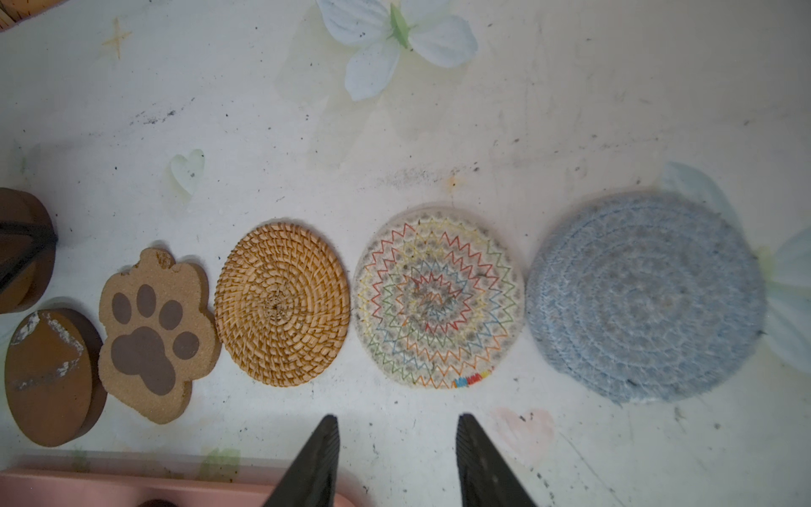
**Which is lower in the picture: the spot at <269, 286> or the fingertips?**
the fingertips

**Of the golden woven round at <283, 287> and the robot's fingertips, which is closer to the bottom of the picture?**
the robot's fingertips

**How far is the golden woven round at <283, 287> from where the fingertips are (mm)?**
136 millimetres

